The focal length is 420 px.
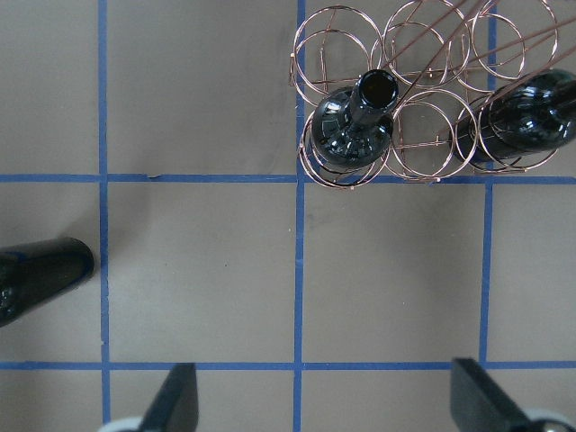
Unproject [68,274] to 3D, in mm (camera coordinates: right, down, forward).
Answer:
(-245, 67, 454)

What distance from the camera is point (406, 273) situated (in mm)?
529

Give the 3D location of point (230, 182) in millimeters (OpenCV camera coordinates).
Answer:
(-77, -38, 518)

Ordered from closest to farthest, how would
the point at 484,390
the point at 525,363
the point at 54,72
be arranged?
the point at 484,390, the point at 54,72, the point at 525,363

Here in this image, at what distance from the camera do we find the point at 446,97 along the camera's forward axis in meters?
0.51

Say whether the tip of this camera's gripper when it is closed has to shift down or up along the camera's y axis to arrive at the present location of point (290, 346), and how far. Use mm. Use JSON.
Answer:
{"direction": "down", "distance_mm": 112}

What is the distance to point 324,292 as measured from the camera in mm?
529

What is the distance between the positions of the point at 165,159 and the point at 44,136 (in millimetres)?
150

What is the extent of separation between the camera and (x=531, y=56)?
517 mm

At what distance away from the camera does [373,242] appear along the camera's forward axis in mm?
526

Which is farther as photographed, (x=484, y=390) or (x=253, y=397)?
(x=253, y=397)

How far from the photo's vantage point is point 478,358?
538 millimetres

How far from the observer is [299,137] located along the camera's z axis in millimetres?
516

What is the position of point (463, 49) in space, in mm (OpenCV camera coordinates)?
(210, -201, 512)

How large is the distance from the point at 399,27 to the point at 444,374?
443mm

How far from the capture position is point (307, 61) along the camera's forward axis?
51.2 cm

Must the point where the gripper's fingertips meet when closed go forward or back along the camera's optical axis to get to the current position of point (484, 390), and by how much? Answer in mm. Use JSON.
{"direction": "back", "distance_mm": 39}

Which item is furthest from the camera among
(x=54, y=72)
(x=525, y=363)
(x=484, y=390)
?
(x=525, y=363)

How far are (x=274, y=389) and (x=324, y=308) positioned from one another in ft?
0.41

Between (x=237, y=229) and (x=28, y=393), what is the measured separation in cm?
34.3

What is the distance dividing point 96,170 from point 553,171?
0.57 metres

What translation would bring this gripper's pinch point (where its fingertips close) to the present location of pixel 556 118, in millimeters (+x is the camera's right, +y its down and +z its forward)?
(205, -138, 180)

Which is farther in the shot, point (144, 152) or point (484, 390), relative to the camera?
point (144, 152)

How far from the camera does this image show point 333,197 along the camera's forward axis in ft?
1.71

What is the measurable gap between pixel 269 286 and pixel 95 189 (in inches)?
9.75

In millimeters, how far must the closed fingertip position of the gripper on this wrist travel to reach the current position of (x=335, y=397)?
420

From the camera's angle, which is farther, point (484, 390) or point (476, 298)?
point (476, 298)
